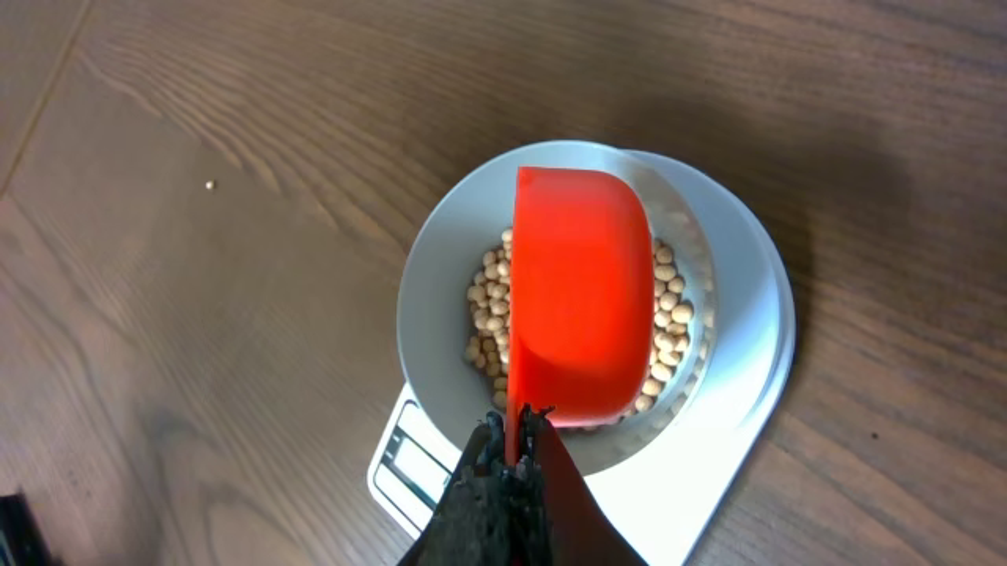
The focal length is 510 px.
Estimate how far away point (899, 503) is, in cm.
18.5
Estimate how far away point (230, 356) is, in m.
0.377
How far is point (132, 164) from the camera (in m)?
0.505
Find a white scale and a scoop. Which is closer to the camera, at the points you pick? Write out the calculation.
White scale: pixel (680, 472), depth ≈ 19.8 cm
Scoop: pixel (582, 266), depth ≈ 11.5 cm
Compare the depths: 11.5 < 19.8
Answer: scoop
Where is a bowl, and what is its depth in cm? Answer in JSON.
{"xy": [466, 222], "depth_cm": 21.4}
